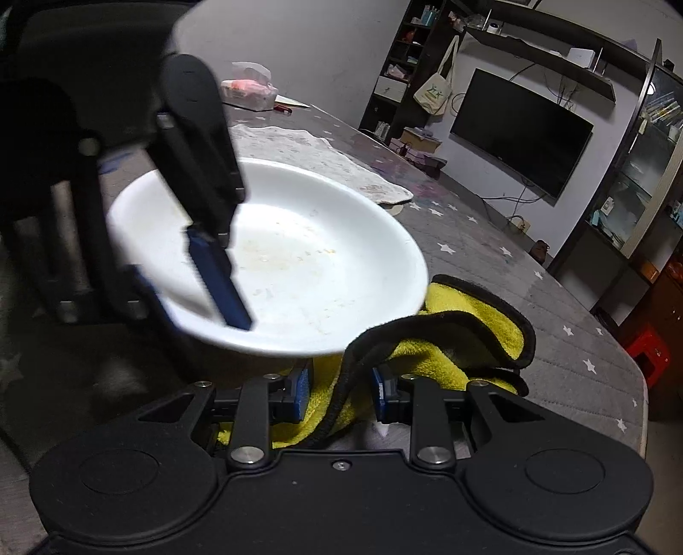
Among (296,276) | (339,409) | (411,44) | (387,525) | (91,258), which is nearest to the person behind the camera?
(387,525)

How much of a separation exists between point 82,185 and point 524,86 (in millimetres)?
2592

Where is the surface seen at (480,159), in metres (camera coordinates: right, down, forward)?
(1.090, -0.966, 2.189)

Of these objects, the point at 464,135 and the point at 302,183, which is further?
the point at 464,135

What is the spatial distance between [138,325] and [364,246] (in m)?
0.18

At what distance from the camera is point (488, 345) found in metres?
0.15

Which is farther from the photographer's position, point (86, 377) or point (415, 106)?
point (415, 106)

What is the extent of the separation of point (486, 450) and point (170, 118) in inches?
6.36

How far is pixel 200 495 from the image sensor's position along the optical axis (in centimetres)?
4.0

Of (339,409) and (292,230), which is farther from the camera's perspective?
(292,230)

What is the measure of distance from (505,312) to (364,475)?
0.18 metres

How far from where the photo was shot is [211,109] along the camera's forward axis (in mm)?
131

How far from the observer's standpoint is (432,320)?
144 mm

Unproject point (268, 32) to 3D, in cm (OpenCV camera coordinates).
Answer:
(-48.8, -167.5, 160.4)

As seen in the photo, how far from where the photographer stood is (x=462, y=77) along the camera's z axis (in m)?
2.08

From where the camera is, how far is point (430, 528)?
36 millimetres

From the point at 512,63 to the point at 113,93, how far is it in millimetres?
2672

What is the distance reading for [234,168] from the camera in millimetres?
146

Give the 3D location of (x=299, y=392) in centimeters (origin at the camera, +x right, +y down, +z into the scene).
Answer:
(-1.4, 3.6, 10.1)

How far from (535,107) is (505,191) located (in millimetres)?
696

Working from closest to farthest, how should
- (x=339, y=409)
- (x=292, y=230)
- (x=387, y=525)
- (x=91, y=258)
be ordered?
1. (x=387, y=525)
2. (x=91, y=258)
3. (x=339, y=409)
4. (x=292, y=230)

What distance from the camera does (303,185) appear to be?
0.28 metres

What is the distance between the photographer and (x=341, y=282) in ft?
0.76
